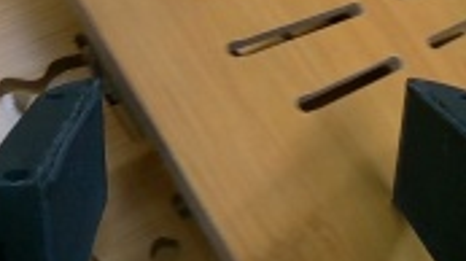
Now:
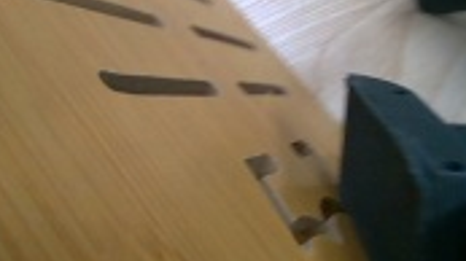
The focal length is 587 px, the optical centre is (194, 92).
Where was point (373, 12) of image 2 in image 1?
out of view
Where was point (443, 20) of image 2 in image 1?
out of view
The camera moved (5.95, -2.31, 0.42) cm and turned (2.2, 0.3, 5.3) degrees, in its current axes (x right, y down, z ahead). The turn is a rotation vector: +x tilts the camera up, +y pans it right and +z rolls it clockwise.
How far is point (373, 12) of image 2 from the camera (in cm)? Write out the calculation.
Match in image 1: out of view, so can't triangulate
Depth ≈ 18.9 cm
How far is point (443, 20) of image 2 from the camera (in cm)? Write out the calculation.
Match in image 1: out of view, so can't triangulate
Depth ≈ 19.3 cm
